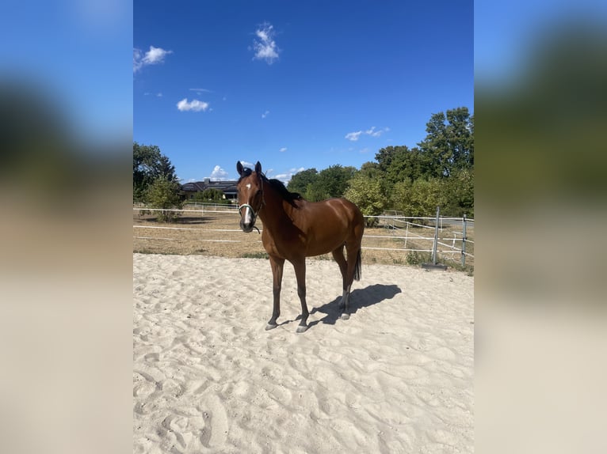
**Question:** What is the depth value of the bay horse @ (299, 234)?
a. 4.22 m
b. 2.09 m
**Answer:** a

